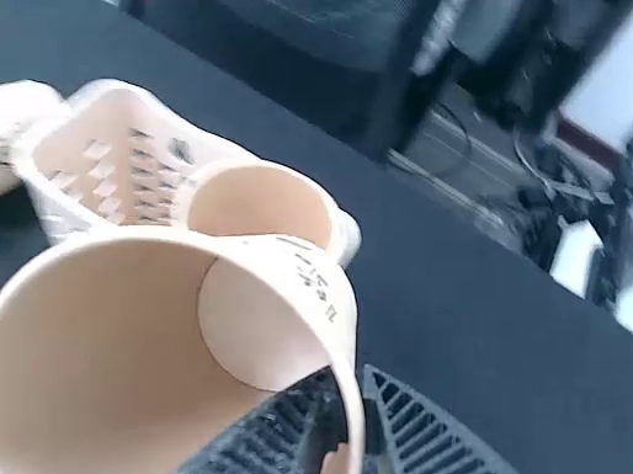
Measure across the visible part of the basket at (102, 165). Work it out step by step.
Physical size ~ 8.6 cm
Edge pixels: (41, 218), (179, 117)
Apparent size = sqrt((179 - 41)**2 + (218 - 117)**2) = 171 px
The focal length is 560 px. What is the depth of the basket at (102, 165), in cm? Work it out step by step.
Depth = focal length * physical size / apparent size = 560 * 8.6 / 171 = 28.2 cm
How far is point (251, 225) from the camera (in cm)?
30.8
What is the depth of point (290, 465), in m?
0.098
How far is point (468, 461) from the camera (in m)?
0.098
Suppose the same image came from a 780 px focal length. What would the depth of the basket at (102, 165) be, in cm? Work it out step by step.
Depth = focal length * physical size / apparent size = 780 * 8.6 / 171 = 39.2 cm
